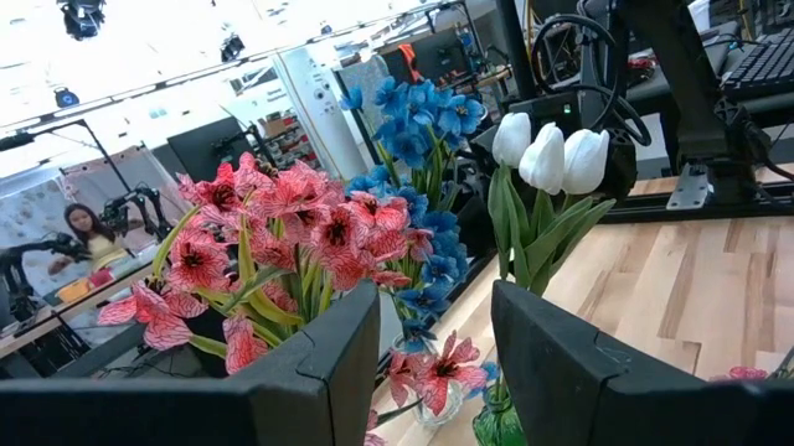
Q1. gripper to the green vase @ (x=498, y=425) move?? left right up down fwd back
Report lengths in centimetres. Round it.
A1. 8cm right / 25cm down / 19cm forward

